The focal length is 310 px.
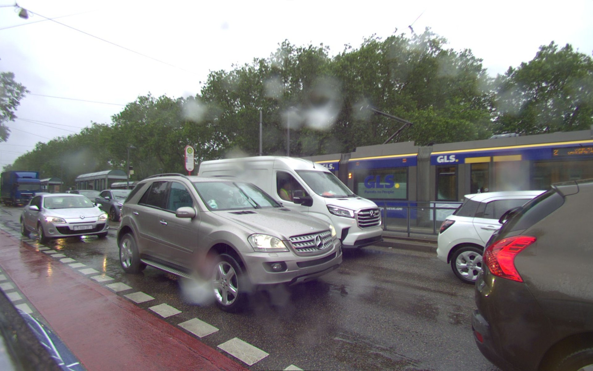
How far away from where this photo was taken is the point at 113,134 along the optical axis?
196 feet

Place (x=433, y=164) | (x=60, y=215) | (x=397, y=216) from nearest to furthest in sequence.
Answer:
(x=60, y=215)
(x=433, y=164)
(x=397, y=216)

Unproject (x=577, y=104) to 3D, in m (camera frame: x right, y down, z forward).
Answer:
(36.39, -9.82, 39.21)

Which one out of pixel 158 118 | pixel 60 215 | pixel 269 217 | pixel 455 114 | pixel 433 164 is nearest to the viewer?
pixel 269 217

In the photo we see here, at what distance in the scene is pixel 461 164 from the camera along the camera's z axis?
1040 centimetres

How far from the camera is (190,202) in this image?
439 centimetres

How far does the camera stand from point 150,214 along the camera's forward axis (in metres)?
5.08

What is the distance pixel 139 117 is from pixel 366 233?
6664 centimetres

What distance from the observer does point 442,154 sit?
10.8 m

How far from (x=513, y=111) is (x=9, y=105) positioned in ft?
199

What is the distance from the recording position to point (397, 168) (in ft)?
39.1

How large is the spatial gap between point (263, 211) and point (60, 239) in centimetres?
782

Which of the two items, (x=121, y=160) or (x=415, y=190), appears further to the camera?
(x=121, y=160)

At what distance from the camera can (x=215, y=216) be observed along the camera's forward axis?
4.08 metres

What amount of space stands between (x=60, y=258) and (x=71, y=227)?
2.93ft

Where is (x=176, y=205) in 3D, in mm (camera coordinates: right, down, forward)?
(-1865, 324, 4984)

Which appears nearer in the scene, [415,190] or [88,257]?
[88,257]

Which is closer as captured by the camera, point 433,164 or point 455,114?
point 433,164

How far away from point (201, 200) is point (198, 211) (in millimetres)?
184

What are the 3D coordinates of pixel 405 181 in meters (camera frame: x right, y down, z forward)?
(4.30, -0.13, 11.66)

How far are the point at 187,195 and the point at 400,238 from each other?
6.04 meters

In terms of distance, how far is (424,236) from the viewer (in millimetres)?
8485

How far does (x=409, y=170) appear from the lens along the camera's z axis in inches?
458
